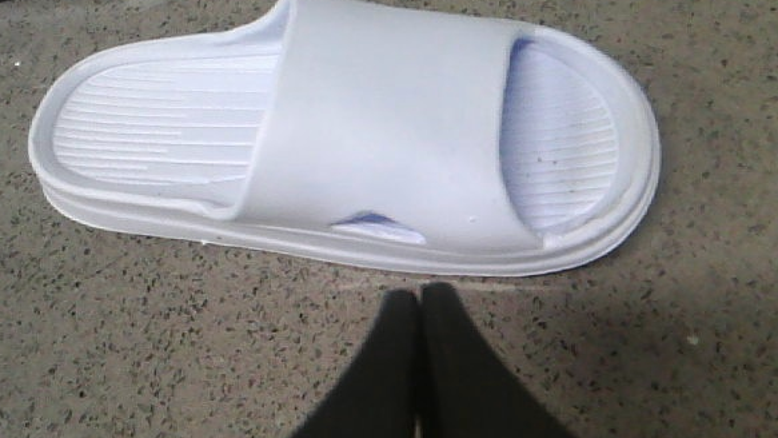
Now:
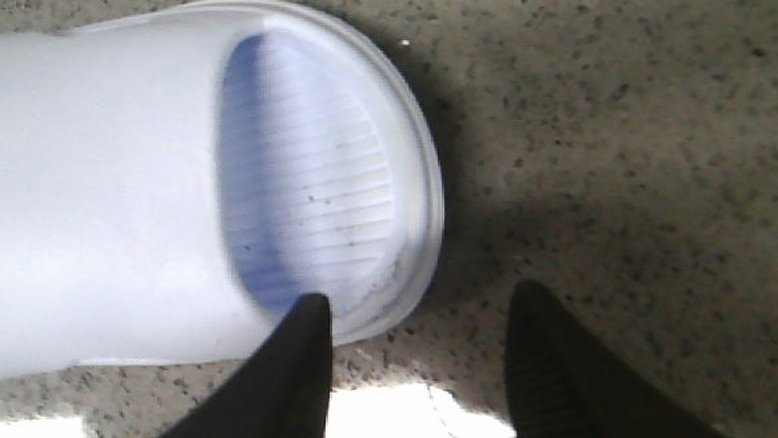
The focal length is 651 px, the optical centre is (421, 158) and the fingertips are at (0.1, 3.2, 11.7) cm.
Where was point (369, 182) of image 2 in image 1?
[596, 150]
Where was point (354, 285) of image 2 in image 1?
[569, 219]
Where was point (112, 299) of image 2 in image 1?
[414, 167]
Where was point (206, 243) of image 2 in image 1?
[485, 148]
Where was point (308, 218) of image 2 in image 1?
[535, 173]
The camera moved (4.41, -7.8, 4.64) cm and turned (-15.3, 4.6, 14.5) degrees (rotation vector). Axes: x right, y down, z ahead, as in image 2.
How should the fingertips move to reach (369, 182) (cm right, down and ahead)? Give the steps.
Match in image 1: (596, 150)
Lens distortion: small
With the camera's turn undone = (596, 150) rotated by (15.3, -4.6, -14.5) degrees = (518, -64)
Parallax in y = -64 - 182 = -246 px
Pixels from centre = -64 - 158 = -222 px
Depth = (focal length * move down - pixels from centre * move ahead) / parallax = (651 * (-7.8) - (-222) * 4.64) / (-246) = (-5077.8 - (-1030.08)) / (-246) = -4047.72 / (-246) = 16.5 cm
Right of the camera = (x - centre x) * depth / focal length = (369 - 421) * 16.5 / 651 = -1.3 cm
Down from the camera = (y - centre y) * depth / focal length = (182 - 158) * 16.5 / 651 = 0.6 cm
Offset = (right, down, depth) - fingertips = (-1.3, 0.6, 16.5) - (0.1, 3.2, 11.7) = (-1.4, -2.6, 4.8) cm
Would closing now pinch that exact spot? no
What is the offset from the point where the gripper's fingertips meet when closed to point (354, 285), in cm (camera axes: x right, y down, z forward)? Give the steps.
Match in image 1: (569, 219)
Lens distortion: small
With the camera's turn undone = (569, 219) rotated by (15.3, -4.6, -14.5) degrees = (506, 13)
Parallax in y = 13 - 285 = -272 px
Pixels from centre = 13 - 158 = -145 px
Depth = (focal length * move down - pixels from centre * move ahead) / parallax = (651 * (-7.8) - (-145) * 4.64) / (-272) = (-5077.8 - (-672.8)) / (-272) = -4405 / (-272) = 16.2 cm
Right of the camera = (x - centre x) * depth / focal length = (354 - 421) * 16.2 / 651 = -1.7 cm
Down from the camera = (y - centre y) * depth / focal length = (285 - 158) * 16.2 / 651 = 3.2 cm
Offset = (right, down, depth) - fingertips = (-1.7, 3.2, 16.2) - (0.1, 3.2, 11.7) = (-1.8, 0.0, 4.5) cm
Would closing now pinch that exact spot? no
